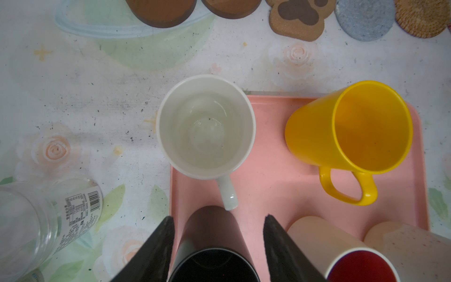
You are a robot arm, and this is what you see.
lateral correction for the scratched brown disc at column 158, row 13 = left
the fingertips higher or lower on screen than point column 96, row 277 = higher
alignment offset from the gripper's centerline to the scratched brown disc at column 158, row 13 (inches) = left 3.4, then up 5.3
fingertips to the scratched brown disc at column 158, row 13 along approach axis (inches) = 8.9
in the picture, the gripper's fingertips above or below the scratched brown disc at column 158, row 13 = below
